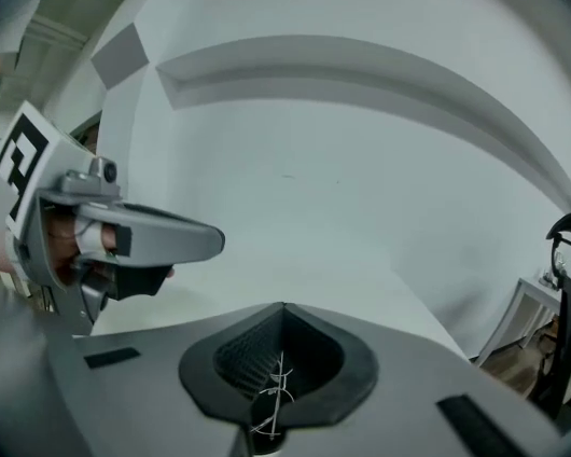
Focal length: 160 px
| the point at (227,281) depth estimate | 0.429 meters |
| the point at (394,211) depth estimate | 0.526 meters |
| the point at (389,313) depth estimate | 0.343 meters |
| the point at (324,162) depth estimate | 0.531 meters |
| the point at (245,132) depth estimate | 0.551 meters |
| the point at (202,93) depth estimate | 0.536 meters |
